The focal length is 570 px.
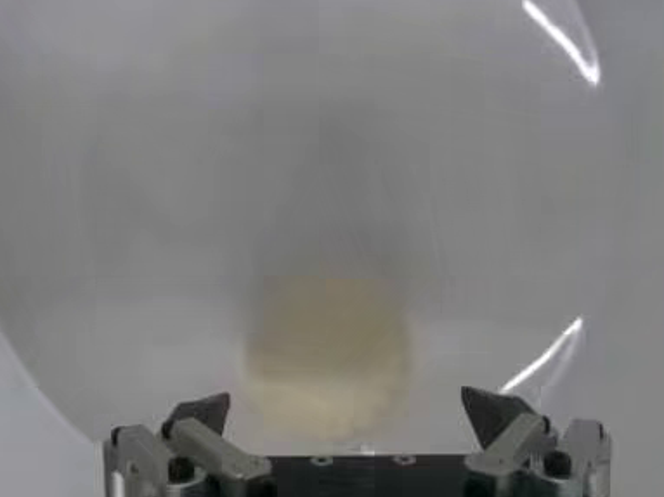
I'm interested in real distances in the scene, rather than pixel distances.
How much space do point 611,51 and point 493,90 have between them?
9.0cm

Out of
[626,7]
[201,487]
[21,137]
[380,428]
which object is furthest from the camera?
[626,7]

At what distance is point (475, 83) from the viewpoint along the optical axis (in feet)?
0.99

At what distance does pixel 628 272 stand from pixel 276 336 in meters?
0.22

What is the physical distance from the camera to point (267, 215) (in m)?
0.28

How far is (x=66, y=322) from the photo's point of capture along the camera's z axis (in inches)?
9.53

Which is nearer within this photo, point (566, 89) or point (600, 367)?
point (566, 89)

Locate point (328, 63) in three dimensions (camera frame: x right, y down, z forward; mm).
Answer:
(-2, -90, 282)

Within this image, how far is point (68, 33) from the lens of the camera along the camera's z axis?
238 millimetres

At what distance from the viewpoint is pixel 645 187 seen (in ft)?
1.13

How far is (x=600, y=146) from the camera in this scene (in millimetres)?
306

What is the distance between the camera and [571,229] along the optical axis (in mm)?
309

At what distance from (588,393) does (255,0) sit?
0.28 metres

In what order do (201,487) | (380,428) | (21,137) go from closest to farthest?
(201,487)
(21,137)
(380,428)

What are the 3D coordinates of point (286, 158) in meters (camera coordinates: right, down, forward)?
(-0.022, -0.043, 0.278)

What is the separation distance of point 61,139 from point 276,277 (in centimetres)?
11.3

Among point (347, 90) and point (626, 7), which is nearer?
point (347, 90)

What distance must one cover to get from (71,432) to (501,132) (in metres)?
0.26

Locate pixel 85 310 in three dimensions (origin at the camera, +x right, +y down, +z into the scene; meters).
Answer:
(-0.108, 0.027, 0.247)

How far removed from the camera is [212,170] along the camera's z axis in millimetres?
268

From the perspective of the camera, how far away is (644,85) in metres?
0.34

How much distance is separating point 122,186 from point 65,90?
4.5 centimetres

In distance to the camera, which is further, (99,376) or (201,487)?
(99,376)
